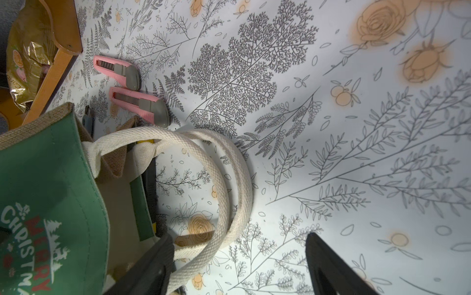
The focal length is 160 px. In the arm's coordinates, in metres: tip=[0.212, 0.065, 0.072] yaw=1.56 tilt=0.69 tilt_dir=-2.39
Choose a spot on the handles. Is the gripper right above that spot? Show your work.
Handles: at (216, 174)
Spot straight below the gripper: (274, 209)
Offset right in the image ≈ -0.056 m
Offset up in the image ≈ 0.027 m
Image right, in the arm's axes = (cos(yaw), sin(yaw)) = (cos(1.56), sin(1.56)) = (0.011, 1.000)
Image up, in the arm's axes = (-sin(yaw), cos(yaw)) = (-1.000, 0.011)
Move = offset right * image right + offset up * image up = -0.056 * (0.011, 1.000) + 0.027 * (-1.000, 0.011) = (-0.028, -0.056) m
Goal = tip + move = (0.212, 0.065) + (-0.028, -0.056) = (0.184, 0.009) m
Distance to move = sqrt((-0.028)^2 + (-0.056)^2) = 0.063 m
Lined up (within 0.02 m)? 0.063 >= 0.02, so no
